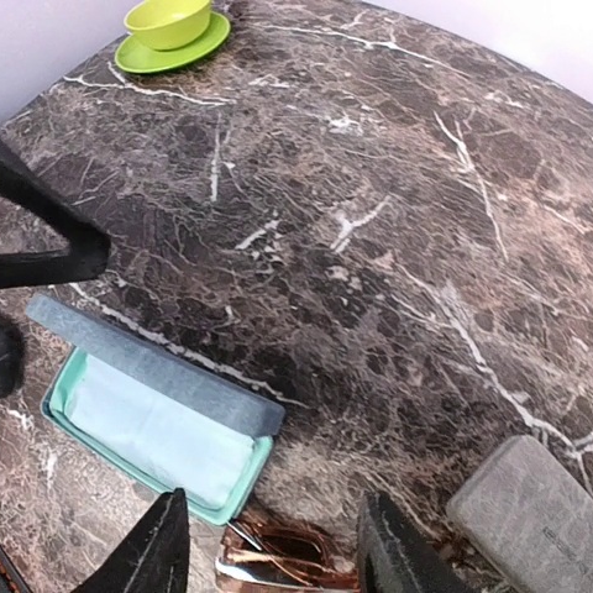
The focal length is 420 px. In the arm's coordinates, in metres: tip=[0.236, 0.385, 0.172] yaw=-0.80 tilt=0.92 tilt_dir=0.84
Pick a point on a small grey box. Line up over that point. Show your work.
Small grey box: at (523, 512)
Going straight down, the gripper lands at: (301, 503)
Gap right in the picture ≈ 0.125 m
Gap up in the picture ≈ -0.018 m
Picture right, in the arm's axes = (cos(yaw), sin(yaw)) = (cos(-0.80), sin(-0.80)) = (0.697, -0.717)
Picture up, in the arm's axes = (-sin(yaw), cos(yaw)) = (0.717, 0.697)
Move = gap right × picture right + gap up × picture up = 0.125 × (0.697, -0.717) + (-0.018) × (0.717, 0.697) = (0.074, -0.102) m
Target = tip + move = (0.236, 0.385) + (0.074, -0.102) = (0.310, 0.283) m
Distance to move = √(0.074² + (-0.102)²) = 0.126 m
Lined up before moving (within 0.02 m)? 0.126 ≥ 0.02, so no
